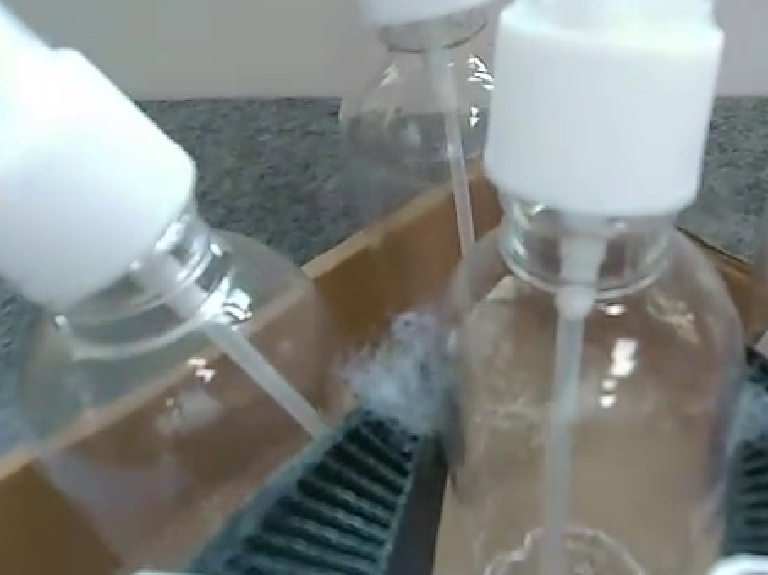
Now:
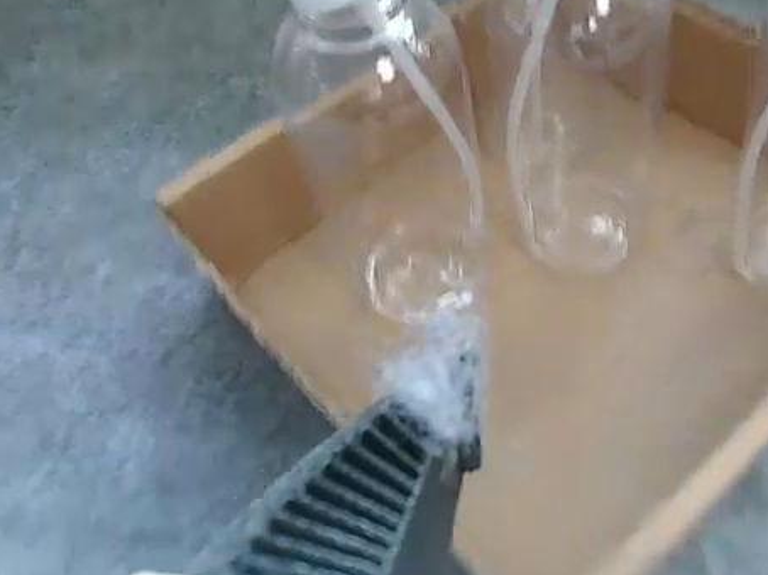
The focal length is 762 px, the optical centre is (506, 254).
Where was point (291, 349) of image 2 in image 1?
out of view
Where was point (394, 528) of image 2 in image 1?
on the gripper
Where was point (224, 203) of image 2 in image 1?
[20, 508]
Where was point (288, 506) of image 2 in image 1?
on the gripper
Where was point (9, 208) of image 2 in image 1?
out of view
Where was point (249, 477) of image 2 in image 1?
out of view
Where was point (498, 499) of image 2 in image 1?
out of view
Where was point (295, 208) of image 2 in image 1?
hidden
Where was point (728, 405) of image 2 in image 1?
out of view
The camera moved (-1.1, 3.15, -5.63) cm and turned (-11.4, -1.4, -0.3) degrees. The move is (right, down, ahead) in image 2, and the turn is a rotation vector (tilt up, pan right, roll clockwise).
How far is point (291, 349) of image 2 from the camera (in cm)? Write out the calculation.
Same point in image 1: out of view, so can't triangulate
Estimated depth ≈ 21.4 cm
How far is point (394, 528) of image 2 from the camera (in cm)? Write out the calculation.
Same point in image 1: it moves with the camera, so can't triangulate
Estimated depth ≈ 9.0 cm
